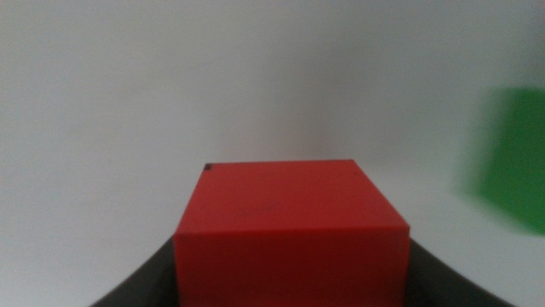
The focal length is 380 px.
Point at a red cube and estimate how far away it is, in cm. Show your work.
Pixel: (289, 230)
Endpoints: (174, 233), (409, 233)
Size in the image = 409 − 174 = 235 px
Actual size ≈ 5.3 cm
Distance = focal length × actual size / size in the image = 380 × 5.3 / 235 = 8.6 cm
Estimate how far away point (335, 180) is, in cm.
11.7
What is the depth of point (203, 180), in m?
0.117
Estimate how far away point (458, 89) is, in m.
0.176
